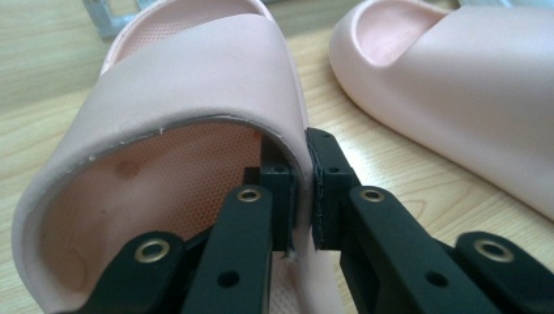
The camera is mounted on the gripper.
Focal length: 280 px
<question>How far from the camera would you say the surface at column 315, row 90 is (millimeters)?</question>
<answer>It's about 200 mm away.</answer>
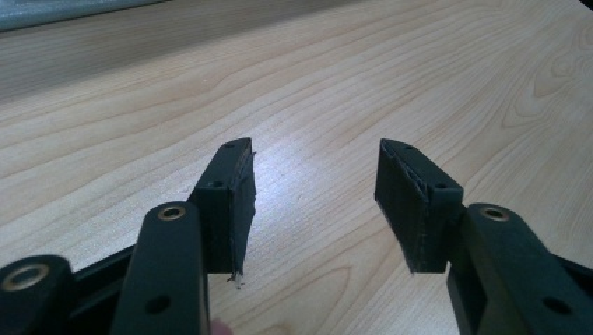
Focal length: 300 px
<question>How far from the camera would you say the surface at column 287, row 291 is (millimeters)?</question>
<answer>It's about 133 mm away.</answer>
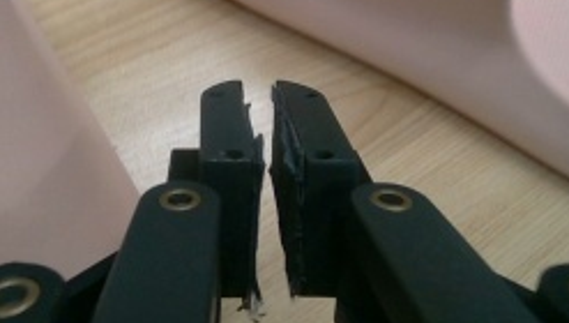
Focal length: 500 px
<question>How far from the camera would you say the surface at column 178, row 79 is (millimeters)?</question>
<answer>It's about 176 mm away.</answer>
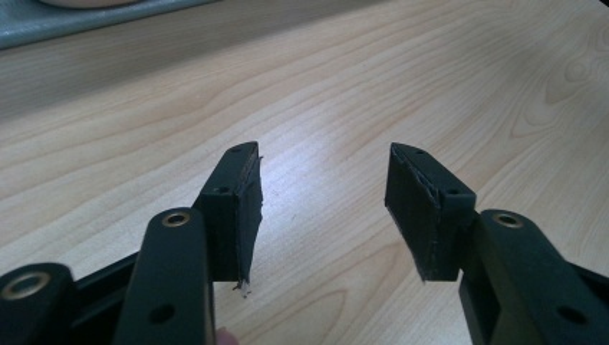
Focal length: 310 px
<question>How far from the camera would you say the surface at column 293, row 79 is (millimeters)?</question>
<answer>It's about 202 mm away.</answer>
